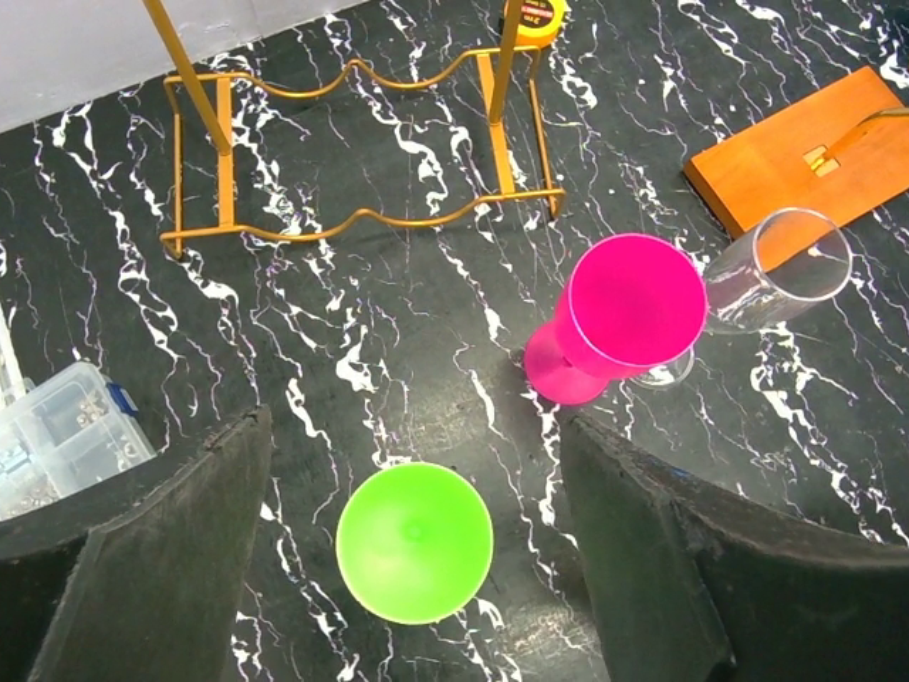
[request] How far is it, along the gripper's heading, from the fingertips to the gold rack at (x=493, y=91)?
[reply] 38.8 cm.
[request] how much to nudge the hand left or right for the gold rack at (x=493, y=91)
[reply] Right: 5.9 cm.
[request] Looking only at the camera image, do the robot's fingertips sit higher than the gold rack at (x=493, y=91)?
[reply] No.
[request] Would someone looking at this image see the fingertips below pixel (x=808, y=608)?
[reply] No.
